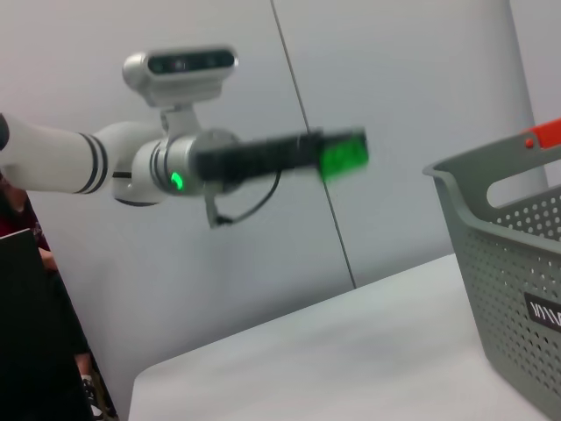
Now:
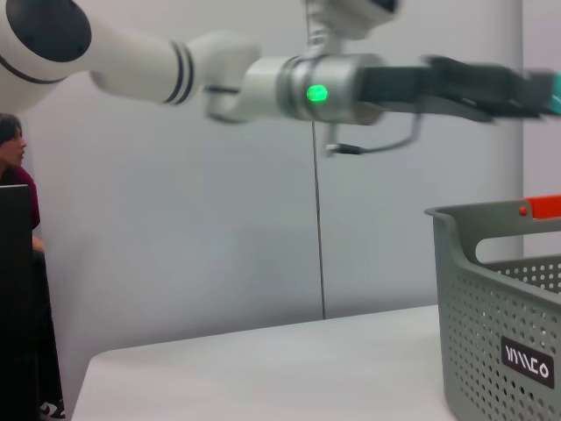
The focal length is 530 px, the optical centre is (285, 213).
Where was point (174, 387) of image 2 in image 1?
[216, 393]
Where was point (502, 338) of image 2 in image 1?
[525, 294]
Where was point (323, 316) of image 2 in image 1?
[353, 284]
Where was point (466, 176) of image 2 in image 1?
[469, 110]
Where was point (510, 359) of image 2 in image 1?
[537, 315]
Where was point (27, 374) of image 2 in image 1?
[77, 405]
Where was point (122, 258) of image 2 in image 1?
[140, 274]
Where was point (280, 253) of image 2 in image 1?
[295, 233]
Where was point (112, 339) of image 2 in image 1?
[151, 354]
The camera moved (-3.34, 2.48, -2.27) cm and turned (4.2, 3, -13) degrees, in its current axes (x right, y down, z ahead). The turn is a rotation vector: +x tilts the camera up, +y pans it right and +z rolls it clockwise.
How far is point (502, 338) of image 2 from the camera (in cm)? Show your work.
Match in image 1: (525, 294)
Lens distortion: small
With the camera's turn undone = (525, 294) rotated by (-4.2, -3, 13) degrees = (468, 381)
Parallax in y = 381 - 338 = 43 px
Pixels from centre = 381 - 213 = 168 px
Depth = (focal length * move down - pixels from centre * move ahead) / parallax = (530 * 2.48 - 168 * (-2.27)) / 43 = (1314.4 - (-381.36)) / 43 = 1695.76 / 43 = 39.4 cm
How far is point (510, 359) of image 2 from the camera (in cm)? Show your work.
Match in image 1: (537, 315)
Lens distortion: small
With the camera's turn undone = (537, 315) rotated by (-4.2, -3, 13) degrees = (475, 404)
Parallax in y = 404 - 359 = 45 px
Pixels from centre = 404 - 213 = 191 px
Depth = (focal length * move down - pixels from centre * move ahead) / parallax = (530 * 2.48 - 191 * (-2.27)) / 45 = (1314.4 - (-433.57)) / 45 = 1747.97 / 45 = 38.8 cm
